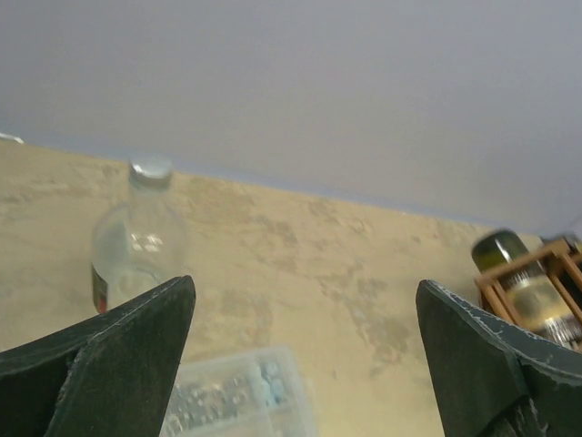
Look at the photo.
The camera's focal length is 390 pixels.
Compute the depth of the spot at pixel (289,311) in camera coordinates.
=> 0.561 m from the camera.
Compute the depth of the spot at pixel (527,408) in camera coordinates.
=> 0.065 m from the camera.
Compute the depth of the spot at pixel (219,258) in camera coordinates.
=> 0.583 m from the camera.
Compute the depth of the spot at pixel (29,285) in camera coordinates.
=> 0.474 m from the camera.
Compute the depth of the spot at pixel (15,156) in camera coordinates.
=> 0.581 m from the camera.
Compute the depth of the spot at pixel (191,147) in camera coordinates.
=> 0.648 m from the camera.
